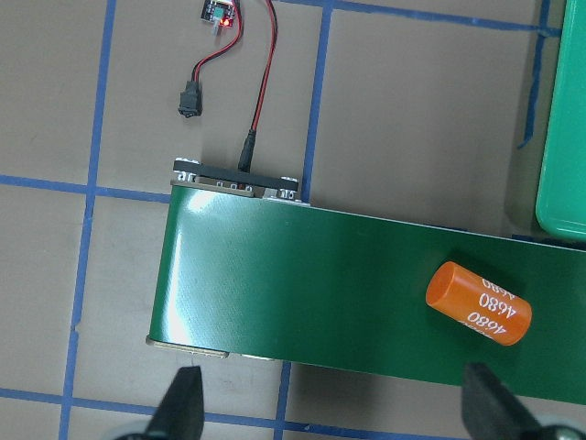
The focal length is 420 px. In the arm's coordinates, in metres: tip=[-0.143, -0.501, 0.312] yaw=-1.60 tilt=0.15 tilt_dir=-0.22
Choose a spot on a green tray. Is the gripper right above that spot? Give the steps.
Green tray: at (560, 210)
Going straight down, the gripper lands at: (304, 290)
Gap right in the image ≈ 0.295 m
Gap up in the image ≈ 0.075 m
Image right, in the arm's axes = (cos(yaw), sin(yaw)) = (cos(-1.60), sin(-1.60)) = (-0.029, -1.000)
Image up, in the arm's axes = (-sin(yaw), cos(yaw)) = (1.000, -0.029)
Move = gap right · image right + gap up · image up = 0.295 · (-0.029, -1.000) + 0.075 · (1.000, -0.029) = (0.066, -0.297) m
New position = tip + move = (-0.143, -0.501) + (0.066, -0.297) = (-0.077, -0.798) m
Distance to move = √(0.066² + (-0.297)²) = 0.304 m
Lined up (within 0.02 m)? 0.304 ≥ 0.02, so no
